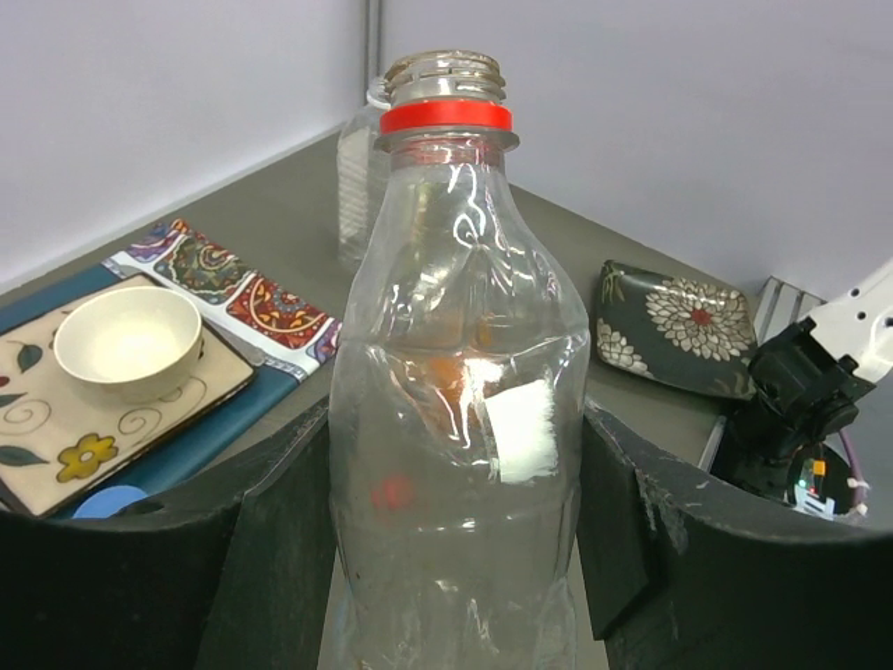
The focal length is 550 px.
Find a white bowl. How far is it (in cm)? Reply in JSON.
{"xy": [131, 342], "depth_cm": 49.2}
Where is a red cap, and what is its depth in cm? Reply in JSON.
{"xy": [433, 112], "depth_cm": 10.7}
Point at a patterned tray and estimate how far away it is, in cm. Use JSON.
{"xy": [63, 443], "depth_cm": 46.4}
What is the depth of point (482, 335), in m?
0.10
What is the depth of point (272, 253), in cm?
68.4
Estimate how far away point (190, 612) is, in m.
0.07
